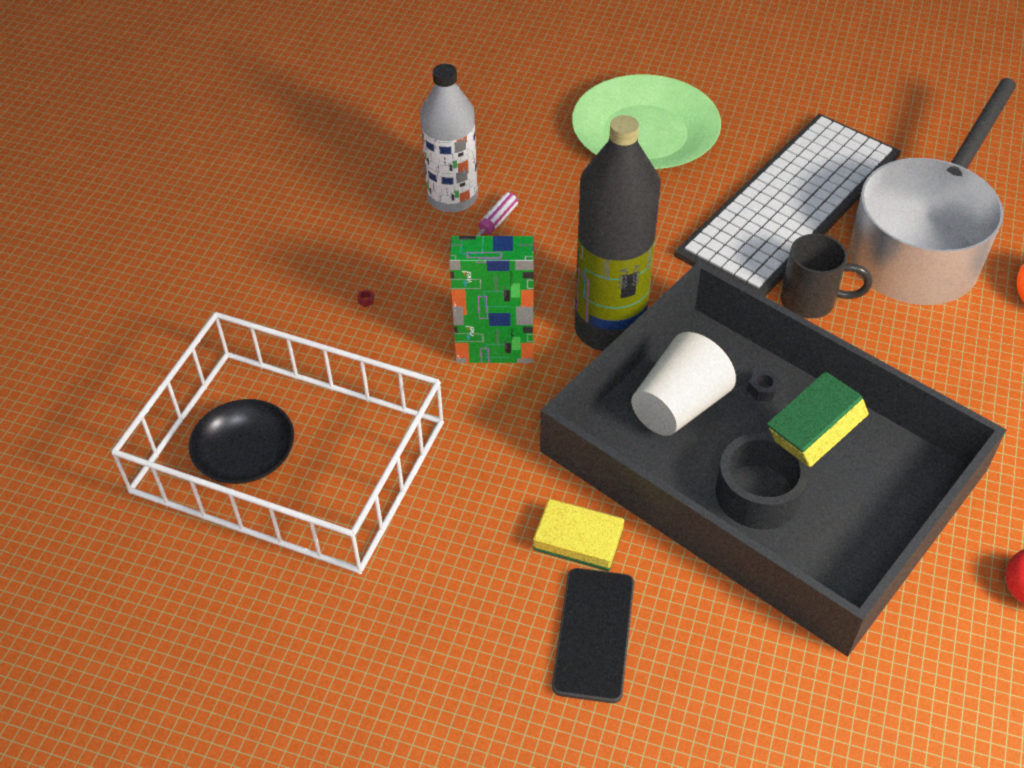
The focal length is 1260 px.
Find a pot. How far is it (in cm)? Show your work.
Pixel: (930, 220)
Edges: (873, 171), (999, 200)
Size in the image = √((999 - 873)² + (200 - 171)²) = 129 px
Physical size ≈ 15.6 cm
Depth = focal length × physical size / size in the image = 1260 × 15.6 / 129 = 152.4 cm
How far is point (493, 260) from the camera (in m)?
1.384
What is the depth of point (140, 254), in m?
1.643
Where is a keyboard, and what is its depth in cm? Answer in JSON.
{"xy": [787, 203], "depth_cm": 166.7}
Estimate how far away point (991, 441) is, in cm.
134.2
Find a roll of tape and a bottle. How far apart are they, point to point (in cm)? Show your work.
Roll of tape: pixel (752, 504), depth ≈ 132.8 cm
Bottle: pixel (449, 143), depth ≈ 159.8 cm
Gap across the image ≈ 54.5 cm
Depth gap = 159.8 - 132.8 = 27.0 cm
Total distance = √(gap across the image² + depth gap²) = √(54.5² + 27.0²) = 60.8 cm
